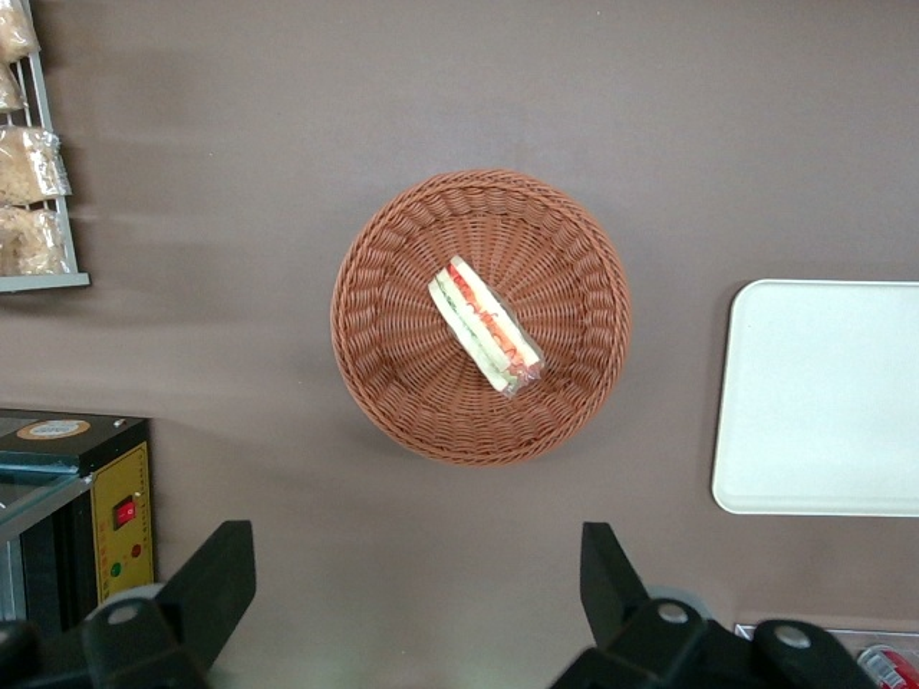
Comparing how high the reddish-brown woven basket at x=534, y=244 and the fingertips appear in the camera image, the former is higher.
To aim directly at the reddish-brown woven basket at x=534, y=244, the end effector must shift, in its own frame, up.
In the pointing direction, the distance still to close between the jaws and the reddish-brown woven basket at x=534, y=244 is 42.8 centimetres.
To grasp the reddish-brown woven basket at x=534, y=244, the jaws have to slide right.
